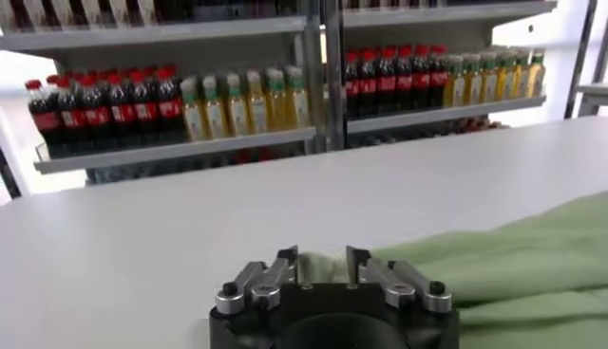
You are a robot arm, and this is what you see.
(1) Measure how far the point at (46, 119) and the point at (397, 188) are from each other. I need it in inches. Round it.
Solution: approx. 42 in
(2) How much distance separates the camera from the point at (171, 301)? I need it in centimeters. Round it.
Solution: approx. 26 cm
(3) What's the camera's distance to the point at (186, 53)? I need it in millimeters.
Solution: approx. 1241 mm
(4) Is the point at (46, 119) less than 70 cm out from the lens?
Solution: no
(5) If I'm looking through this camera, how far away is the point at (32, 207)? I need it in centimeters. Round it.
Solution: approx. 46 cm
